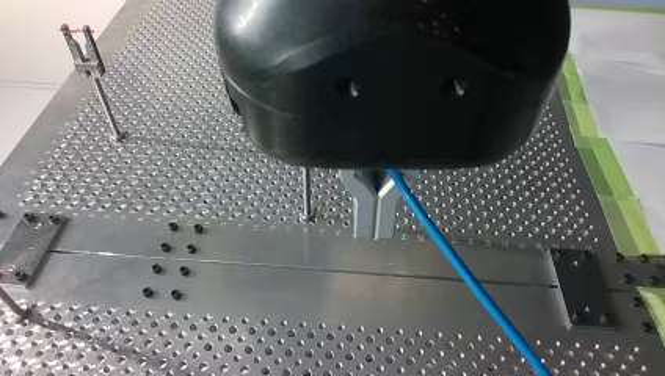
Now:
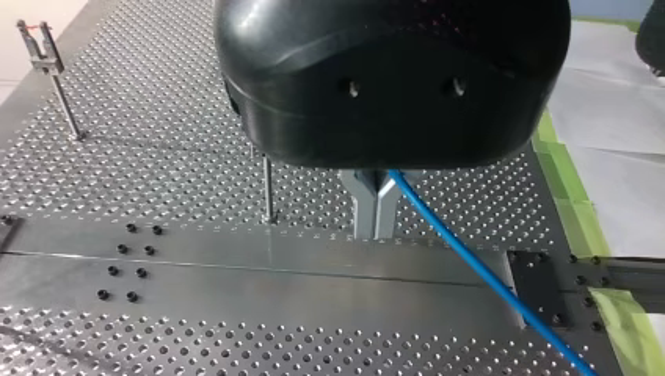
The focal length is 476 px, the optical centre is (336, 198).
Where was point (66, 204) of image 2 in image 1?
[109, 204]
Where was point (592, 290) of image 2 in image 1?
[640, 289]
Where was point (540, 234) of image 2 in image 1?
[584, 231]
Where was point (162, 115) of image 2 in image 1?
[198, 115]
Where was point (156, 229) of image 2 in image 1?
[197, 228]
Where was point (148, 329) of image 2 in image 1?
[192, 326]
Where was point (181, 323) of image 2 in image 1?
[224, 320]
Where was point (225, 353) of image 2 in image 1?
[268, 350]
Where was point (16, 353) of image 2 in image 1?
[67, 348]
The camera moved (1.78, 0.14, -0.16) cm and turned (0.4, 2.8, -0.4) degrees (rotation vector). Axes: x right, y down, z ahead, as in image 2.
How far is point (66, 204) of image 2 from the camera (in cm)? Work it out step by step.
Match in image 1: (109, 204)
Lens distortion: small
Without the rotation = (109, 204) rotated by (-0.4, -2.8, 0.4) degrees = (80, 206)
Parallax in x = 80 - 66 = 14 px
Pixels from centre = 80 - 336 = -256 px
Depth = (focal length × move right - pixels from centre × move ahead) / parallax = (476 × 1.78 - (-256) × (-0.16)) / 14 = (847.28 - 40.96) / 14 = 806.32 / 14 = 57.6 cm
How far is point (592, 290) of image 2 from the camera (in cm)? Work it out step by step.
Match in image 1: (640, 289)
Lens distortion: small
Without the rotation = (640, 289) rotated by (-0.4, -2.8, 0.4) degrees = (608, 292)
Parallax in x = 608 - 592 = 16 px
Pixels from centre = 608 - 336 = 272 px
Depth = (focal length × move right - pixels from centre × move ahead) / parallax = (476 × 1.78 - 272 × (-0.16)) / 16 = (847.28 - (-43.52)) / 16 = 890.8 / 16 = 55.7 cm
